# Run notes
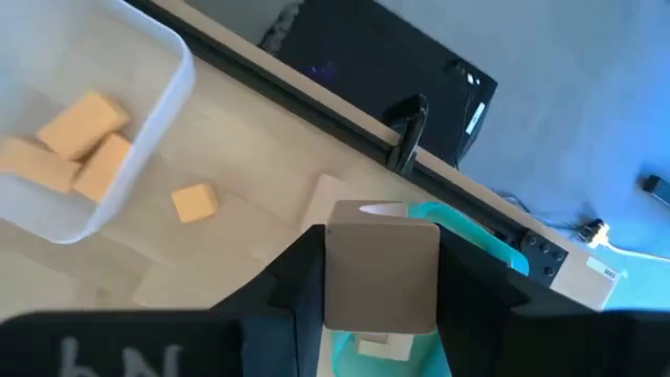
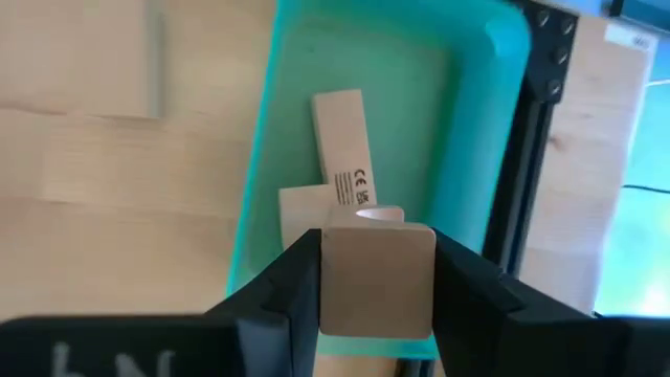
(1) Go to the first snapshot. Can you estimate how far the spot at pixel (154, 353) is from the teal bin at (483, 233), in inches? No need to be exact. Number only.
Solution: 13
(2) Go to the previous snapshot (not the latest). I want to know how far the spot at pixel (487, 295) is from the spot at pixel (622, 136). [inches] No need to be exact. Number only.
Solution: 66
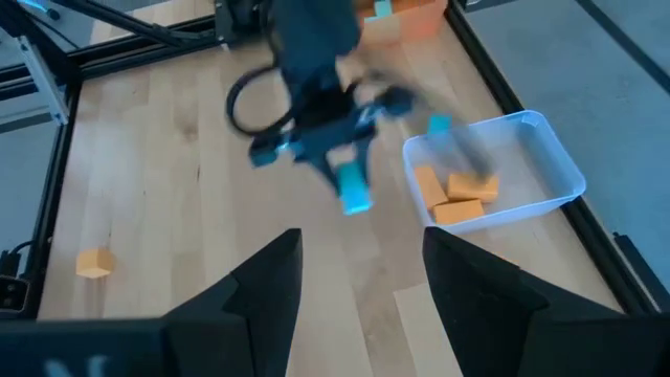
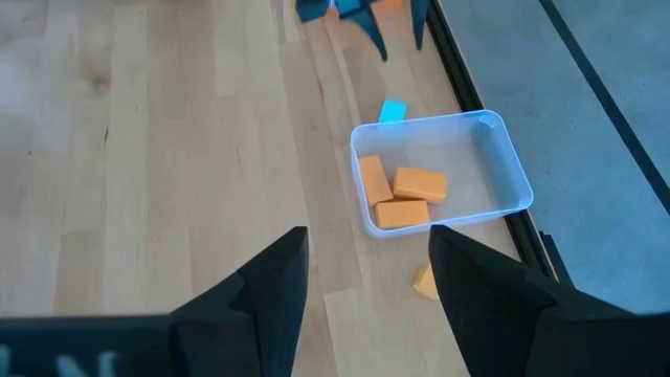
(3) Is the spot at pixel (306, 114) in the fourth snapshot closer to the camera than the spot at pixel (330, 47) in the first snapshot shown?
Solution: yes
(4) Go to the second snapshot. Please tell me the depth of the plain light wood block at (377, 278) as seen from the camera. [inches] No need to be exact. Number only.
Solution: 3
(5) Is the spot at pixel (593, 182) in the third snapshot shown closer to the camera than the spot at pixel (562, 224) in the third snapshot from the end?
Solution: no
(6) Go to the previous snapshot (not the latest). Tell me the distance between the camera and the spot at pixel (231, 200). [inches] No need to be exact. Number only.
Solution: 20
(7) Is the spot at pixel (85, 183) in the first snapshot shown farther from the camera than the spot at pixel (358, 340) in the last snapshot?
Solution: no
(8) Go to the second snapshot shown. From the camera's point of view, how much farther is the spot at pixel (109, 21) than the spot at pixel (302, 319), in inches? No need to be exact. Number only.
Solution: 5
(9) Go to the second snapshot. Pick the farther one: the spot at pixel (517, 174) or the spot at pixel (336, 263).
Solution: spot at pixel (517, 174)
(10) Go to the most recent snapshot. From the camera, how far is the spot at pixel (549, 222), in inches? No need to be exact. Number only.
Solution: 51
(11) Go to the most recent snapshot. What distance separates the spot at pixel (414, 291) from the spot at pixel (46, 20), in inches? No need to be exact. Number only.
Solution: 25
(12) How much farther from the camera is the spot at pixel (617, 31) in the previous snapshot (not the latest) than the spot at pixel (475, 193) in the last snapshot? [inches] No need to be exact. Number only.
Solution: 46
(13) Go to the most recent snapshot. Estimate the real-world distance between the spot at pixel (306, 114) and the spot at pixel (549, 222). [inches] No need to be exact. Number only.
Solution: 48
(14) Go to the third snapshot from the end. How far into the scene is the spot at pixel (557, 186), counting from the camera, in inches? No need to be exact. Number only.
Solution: 10
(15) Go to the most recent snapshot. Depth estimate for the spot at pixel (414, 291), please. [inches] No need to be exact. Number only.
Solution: 16
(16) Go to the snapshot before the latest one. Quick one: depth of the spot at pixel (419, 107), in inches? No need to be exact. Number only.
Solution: 22
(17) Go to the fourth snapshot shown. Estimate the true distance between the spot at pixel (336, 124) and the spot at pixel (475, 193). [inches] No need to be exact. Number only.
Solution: 8
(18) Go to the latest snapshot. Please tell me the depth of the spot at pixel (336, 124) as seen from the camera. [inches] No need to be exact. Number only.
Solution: 19
